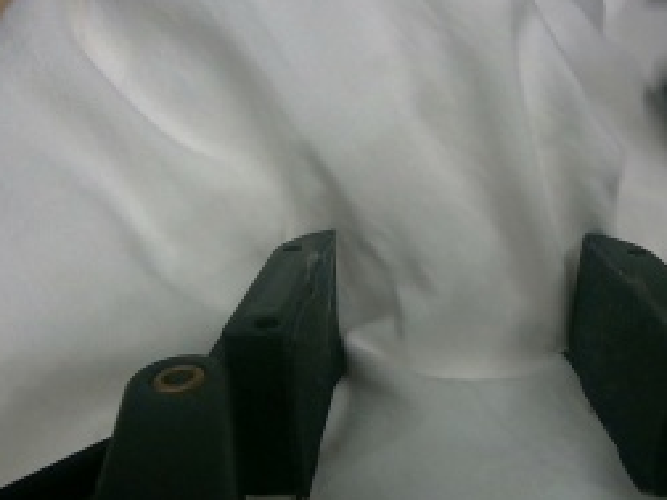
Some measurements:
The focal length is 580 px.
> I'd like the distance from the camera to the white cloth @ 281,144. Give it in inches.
Approximately 4.8 in.
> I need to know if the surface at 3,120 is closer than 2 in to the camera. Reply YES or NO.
NO.
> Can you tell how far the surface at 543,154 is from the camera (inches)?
Approximately 4.4 in.
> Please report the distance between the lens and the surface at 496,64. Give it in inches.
Approximately 4.3 in.
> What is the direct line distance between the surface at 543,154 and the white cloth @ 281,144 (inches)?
Approximately 2.1 in.
